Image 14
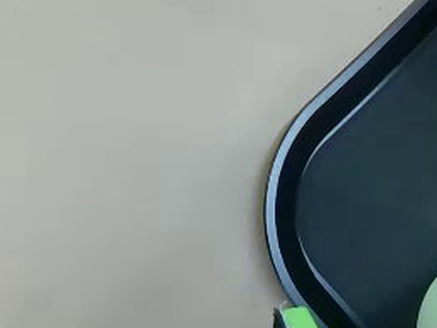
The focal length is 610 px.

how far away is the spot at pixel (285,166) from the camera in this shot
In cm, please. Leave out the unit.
24.5
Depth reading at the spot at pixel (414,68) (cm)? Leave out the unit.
25.2
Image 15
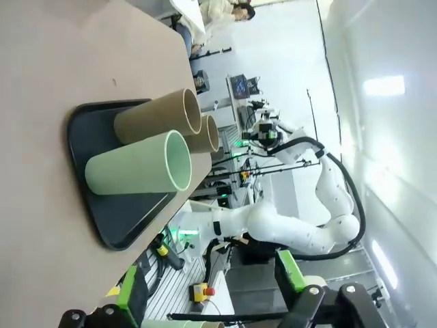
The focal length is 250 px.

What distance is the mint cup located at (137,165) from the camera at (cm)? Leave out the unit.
32.4
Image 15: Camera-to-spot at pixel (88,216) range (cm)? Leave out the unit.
35.6
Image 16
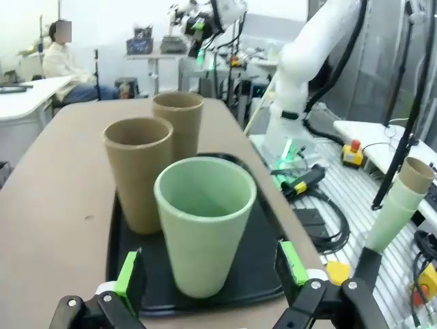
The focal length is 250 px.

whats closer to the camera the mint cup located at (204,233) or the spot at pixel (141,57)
mint cup located at (204,233)
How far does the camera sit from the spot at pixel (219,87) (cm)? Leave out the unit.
211.3
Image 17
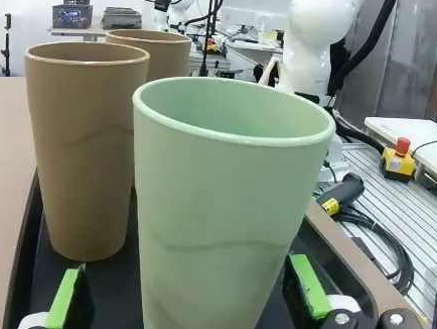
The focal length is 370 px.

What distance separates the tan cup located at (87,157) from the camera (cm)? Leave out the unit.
22.5
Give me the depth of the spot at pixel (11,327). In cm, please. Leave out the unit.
18.4
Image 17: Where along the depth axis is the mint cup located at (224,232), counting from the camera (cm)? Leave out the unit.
13.6
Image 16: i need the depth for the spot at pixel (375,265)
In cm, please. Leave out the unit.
46.7
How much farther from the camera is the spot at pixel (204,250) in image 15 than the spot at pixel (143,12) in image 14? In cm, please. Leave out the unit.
75.4
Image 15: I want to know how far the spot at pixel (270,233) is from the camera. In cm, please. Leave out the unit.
83.6
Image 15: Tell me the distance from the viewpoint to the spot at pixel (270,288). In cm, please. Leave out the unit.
321.1
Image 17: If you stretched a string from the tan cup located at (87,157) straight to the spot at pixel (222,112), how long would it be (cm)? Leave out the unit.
9.6
